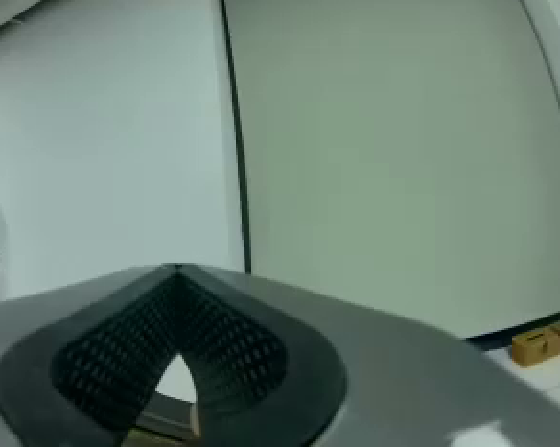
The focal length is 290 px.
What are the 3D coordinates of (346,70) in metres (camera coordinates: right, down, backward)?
(0.318, -0.631, -1.160)

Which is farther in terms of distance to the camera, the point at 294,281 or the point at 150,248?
the point at 294,281

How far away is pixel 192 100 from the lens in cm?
106.8

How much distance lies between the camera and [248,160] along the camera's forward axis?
1.269 metres

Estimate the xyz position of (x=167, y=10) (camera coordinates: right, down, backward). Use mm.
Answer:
(-483, -996, -1033)

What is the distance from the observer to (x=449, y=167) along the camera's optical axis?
3.811ft

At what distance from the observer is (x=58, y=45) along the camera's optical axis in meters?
1.113

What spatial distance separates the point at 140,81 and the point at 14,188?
1.073 metres

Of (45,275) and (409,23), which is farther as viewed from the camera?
(45,275)

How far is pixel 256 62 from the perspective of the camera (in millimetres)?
1200

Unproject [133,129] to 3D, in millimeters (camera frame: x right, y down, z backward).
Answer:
(-638, -396, -1107)

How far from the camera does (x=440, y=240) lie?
3.943 ft

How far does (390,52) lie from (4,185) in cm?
224.2

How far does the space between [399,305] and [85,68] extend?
187.1cm

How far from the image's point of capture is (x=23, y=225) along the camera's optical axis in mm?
1241

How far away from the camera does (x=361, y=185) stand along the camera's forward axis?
4.000 feet

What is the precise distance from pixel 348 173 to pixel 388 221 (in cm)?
24.9

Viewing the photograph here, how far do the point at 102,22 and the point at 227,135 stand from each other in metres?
0.991

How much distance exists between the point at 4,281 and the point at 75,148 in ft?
3.364

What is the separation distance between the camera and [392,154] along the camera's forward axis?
3.892ft
